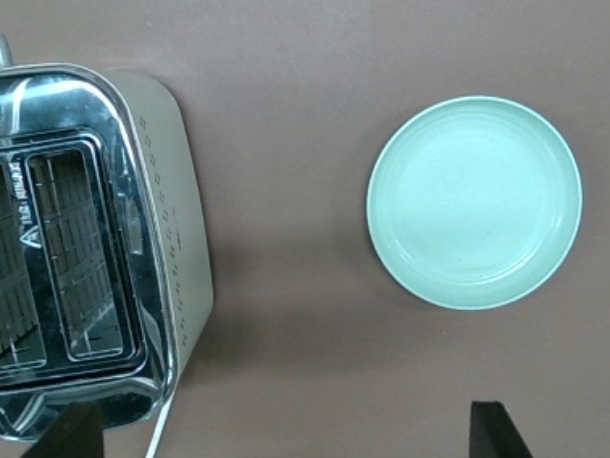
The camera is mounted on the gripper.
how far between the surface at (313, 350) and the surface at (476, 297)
Approximately 0.165 metres
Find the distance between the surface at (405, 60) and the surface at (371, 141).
Approximately 0.080 metres
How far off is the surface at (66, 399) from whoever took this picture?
Approximately 0.432 metres
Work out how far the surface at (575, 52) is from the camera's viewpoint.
Approximately 0.557 metres
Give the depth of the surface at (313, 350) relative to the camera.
Approximately 0.619 metres
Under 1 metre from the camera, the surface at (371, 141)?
Yep
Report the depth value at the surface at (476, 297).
Approximately 0.594 metres
